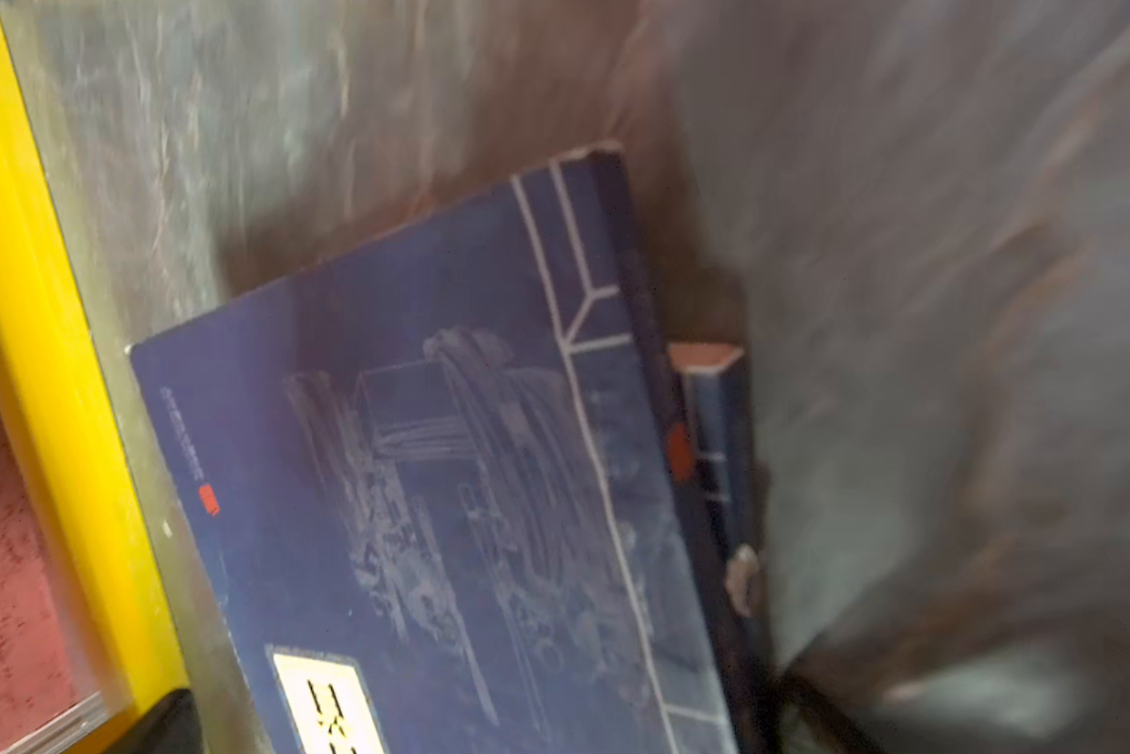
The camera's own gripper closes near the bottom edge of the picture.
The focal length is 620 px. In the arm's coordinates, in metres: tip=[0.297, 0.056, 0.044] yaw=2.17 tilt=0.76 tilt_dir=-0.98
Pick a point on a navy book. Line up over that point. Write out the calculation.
Navy book: pixel (419, 421)
Going straight down, the gripper lands at: (519, 678)
Gap right in the image ≈ -0.021 m
Gap up in the image ≈ 0.038 m
Image right, in the arm's axes = (cos(yaw), sin(yaw)) = (cos(2.17), sin(2.17)) = (-0.564, 0.826)
Image up, in the arm's axes = (-sin(yaw), cos(yaw)) = (-0.826, -0.564)
Move = gap right × image right + gap up × image up = -0.021 × (-0.564, 0.826) + 0.038 × (-0.826, -0.564) = (-0.020, -0.039) m
Goal = tip + move = (0.297, 0.056) + (-0.020, -0.039) = (0.277, 0.017) m
Length of the move = √((-0.020)² + (-0.039)²) = 0.044 m
Lined up to begin with (within 0.02 m)? 0.044 ≥ 0.02, so no
